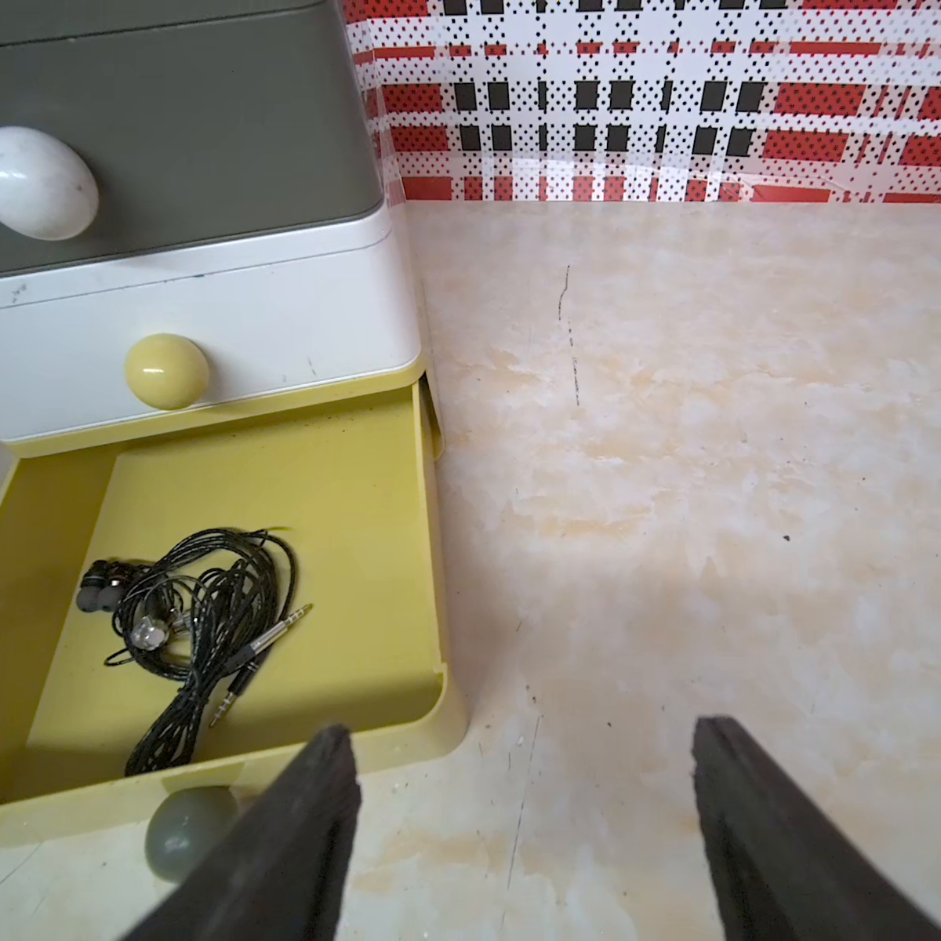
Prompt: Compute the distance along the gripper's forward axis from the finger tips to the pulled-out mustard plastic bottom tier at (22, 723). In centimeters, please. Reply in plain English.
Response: Along the tool axis, the pulled-out mustard plastic bottom tier at (22, 723) sits beyond the tool tip by 9.7 cm.

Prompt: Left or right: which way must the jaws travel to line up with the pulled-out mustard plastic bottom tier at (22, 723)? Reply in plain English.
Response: The pulled-out mustard plastic bottom tier at (22, 723) is positioned to the gripper's left.

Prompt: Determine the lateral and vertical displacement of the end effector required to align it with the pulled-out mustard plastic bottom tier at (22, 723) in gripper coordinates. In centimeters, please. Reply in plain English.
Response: In the gripper's own frame, pointing the fingers straight at the pulled-out mustard plastic bottom tier at (22, 723) calls for a shift of 22.3 cm left and 11.3 cm down.

